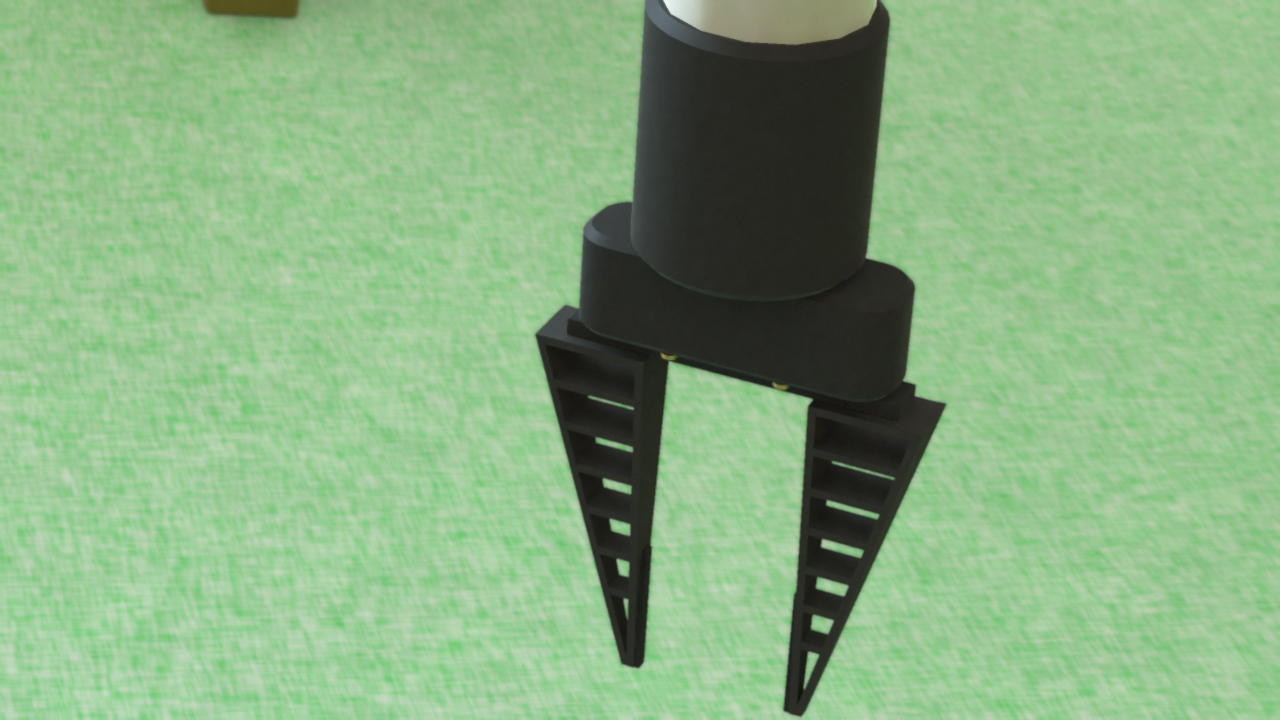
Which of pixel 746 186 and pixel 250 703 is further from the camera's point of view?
pixel 250 703

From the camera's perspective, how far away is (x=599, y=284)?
98.3 cm

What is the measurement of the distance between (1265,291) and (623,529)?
2.985ft

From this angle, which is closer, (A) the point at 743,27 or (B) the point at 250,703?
(A) the point at 743,27

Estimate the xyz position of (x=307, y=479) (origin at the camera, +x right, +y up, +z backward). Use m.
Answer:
(-0.262, -0.094, -2.774)

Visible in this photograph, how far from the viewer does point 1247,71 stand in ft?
13.039

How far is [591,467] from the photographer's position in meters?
1.021

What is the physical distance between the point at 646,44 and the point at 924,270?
241.0 centimetres

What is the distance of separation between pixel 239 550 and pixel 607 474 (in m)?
1.668

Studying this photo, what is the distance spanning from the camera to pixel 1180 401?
3.161m

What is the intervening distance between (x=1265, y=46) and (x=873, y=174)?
3.190m

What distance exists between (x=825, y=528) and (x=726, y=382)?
2050 millimetres

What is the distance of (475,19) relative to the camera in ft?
12.252

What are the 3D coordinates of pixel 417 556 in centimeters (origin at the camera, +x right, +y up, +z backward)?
(-17.0, -15.0, -269.3)

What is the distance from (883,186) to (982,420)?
497 millimetres

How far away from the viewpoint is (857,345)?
3.142ft

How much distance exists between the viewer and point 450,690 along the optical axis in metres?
2.528

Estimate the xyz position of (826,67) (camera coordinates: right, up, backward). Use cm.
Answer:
(4.9, 7.6, -91.6)

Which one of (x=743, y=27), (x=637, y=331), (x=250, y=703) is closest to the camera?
(x=743, y=27)

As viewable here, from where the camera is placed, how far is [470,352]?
9.913 feet

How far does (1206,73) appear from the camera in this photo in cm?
394.7

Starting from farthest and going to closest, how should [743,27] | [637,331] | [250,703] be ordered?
[250,703] > [637,331] > [743,27]
